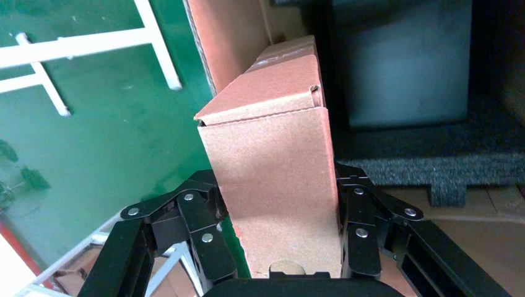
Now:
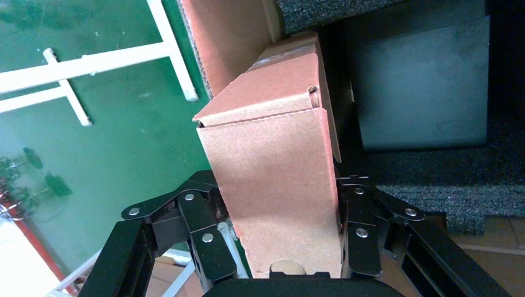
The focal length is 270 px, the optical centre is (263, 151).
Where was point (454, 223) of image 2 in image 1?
[438, 194]
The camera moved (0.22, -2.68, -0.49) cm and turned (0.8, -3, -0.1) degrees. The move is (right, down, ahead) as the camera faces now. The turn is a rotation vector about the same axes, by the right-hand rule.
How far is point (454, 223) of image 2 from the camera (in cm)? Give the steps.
In image 1: (438, 194)
Lens distortion: small
With the camera's turn undone = (438, 194) rotated by (-0.8, 3, 0.1) degrees = (459, 200)
Parallax in y = 200 - 223 = -23 px
Pixels from centre = 200 - 151 = 49 px
Depth = (focal length * move down - pixels from centre * move ahead) / parallax = (270 * (-2.68) - 49 * (-0.49)) / (-23) = (-723.6 - (-24.01)) / (-23) = -699.59 / (-23) = 30.4 cm
